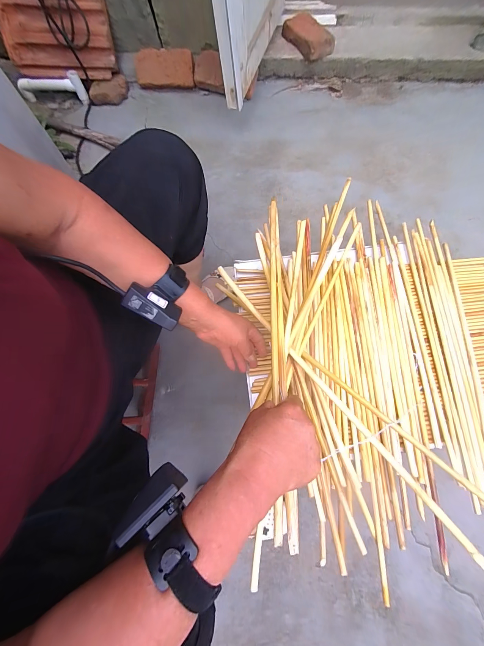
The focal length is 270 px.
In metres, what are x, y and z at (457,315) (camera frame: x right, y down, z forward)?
(0.456, -0.017, 0.534)

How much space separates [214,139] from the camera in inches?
42.83

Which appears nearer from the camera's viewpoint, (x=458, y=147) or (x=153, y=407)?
(x=153, y=407)

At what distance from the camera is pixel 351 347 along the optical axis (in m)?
0.52

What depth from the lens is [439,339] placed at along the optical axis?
0.52 m

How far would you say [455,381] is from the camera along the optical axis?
1.615 feet

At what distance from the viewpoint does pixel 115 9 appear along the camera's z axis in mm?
1027

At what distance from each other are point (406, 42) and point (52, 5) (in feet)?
4.48

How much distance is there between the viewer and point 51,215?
0.28 meters

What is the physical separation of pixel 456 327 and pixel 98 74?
1.53m

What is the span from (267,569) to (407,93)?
1.77m

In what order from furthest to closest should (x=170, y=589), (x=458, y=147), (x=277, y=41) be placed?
(x=277, y=41), (x=458, y=147), (x=170, y=589)

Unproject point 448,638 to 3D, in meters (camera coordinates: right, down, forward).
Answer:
(0.469, 0.709, 0.567)

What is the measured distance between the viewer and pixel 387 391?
475 mm

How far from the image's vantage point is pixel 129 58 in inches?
44.27

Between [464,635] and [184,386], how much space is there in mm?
874

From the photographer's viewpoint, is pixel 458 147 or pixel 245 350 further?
pixel 458 147

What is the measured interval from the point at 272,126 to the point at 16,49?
3.284ft

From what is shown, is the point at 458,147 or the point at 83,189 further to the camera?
the point at 458,147

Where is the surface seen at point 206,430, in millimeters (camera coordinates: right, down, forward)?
(-91, 289, 732)

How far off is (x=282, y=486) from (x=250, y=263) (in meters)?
0.46

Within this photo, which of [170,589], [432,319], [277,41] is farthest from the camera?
[277,41]

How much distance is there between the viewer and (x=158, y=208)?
469 millimetres
